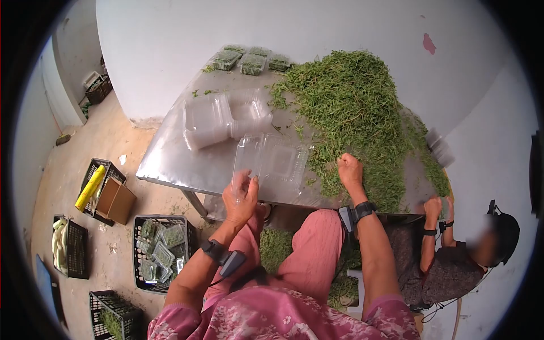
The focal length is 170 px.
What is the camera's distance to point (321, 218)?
0.431 m

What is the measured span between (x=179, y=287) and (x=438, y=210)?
913mm

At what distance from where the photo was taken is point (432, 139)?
0.752 meters

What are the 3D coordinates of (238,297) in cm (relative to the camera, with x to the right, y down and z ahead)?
(-8.3, 25.6, 29.2)

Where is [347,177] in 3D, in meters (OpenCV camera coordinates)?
(0.187, 0.005, 0.446)

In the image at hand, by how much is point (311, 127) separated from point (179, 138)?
435 millimetres

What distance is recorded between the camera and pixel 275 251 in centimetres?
108.6

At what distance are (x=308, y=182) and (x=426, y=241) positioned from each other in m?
0.591

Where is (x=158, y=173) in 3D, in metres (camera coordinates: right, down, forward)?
(-0.328, -0.005, 0.394)

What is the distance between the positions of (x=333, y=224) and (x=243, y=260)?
0.779 feet

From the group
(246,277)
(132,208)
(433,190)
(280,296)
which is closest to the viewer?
(280,296)

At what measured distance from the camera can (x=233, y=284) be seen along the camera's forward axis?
0.386 m

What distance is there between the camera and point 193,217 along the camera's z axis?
3.650ft

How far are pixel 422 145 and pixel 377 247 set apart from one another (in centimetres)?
85.5

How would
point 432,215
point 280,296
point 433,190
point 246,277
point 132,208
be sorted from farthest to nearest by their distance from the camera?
point 132,208
point 433,190
point 432,215
point 246,277
point 280,296

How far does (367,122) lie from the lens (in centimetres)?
56.4

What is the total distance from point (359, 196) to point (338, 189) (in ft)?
0.262

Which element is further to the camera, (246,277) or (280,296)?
(246,277)

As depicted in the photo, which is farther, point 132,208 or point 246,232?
point 132,208

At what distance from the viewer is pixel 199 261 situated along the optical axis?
0.302m

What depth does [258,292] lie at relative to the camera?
312 millimetres

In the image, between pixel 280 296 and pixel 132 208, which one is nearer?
pixel 280 296

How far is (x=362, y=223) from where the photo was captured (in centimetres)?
38.1
